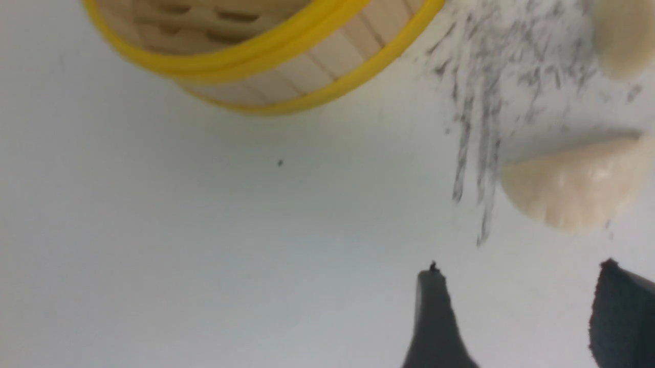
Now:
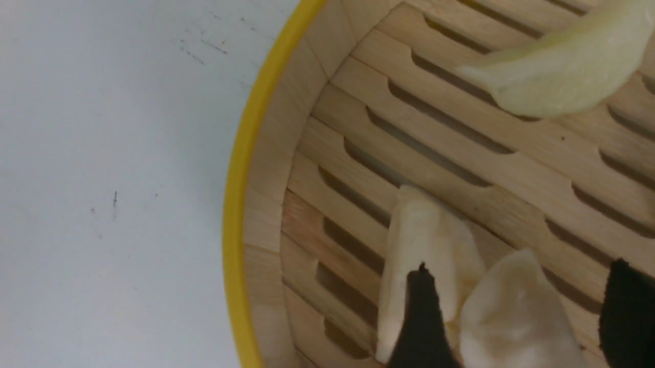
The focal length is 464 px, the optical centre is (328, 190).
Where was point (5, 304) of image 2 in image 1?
[8, 136]
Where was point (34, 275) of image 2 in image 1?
[18, 112]
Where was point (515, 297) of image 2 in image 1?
out of view
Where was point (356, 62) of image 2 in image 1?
out of view
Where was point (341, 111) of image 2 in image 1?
out of view
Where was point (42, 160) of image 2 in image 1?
[5, 53]
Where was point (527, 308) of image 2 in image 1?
out of view
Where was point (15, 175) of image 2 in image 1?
out of view
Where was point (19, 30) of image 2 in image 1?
out of view
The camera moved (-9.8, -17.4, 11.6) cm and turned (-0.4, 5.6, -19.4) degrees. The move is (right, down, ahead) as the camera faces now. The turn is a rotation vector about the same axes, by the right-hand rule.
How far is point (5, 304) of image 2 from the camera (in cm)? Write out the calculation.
In image 1: (8, 136)
Lens distortion: small
Without the rotation = (8, 136) rotated by (0.4, -5.6, 19.4) degrees = (-23, 10)
Disparity in y = 10 - 304 = -294 px
Pixels from centre = 10 - 190 = -180 px
Depth = (focal length * move down - pixels from centre * move ahead) / disparity = (464 * (-17.4) - (-180) * 11.6) / (-294) = (-8073.6 - (-2088)) / (-294) = -5985.6 / (-294) = 20.4 cm
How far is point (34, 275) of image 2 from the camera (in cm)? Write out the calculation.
In image 1: (18, 112)
Lens distortion: small
Without the rotation = (18, 112) rotated by (0.4, -5.6, 19.4) degrees = (-3, -11)
Disparity in y = -11 - 275 = -286 px
Pixels from centre = -11 - 190 = -201 px
Depth = (focal length * move down - pixels from centre * move ahead) / disparity = (464 * (-17.4) - (-201) * 11.6) / (-286) = (-8073.6 - (-2331.6)) / (-286) = -5742 / (-286) = 20.1 cm
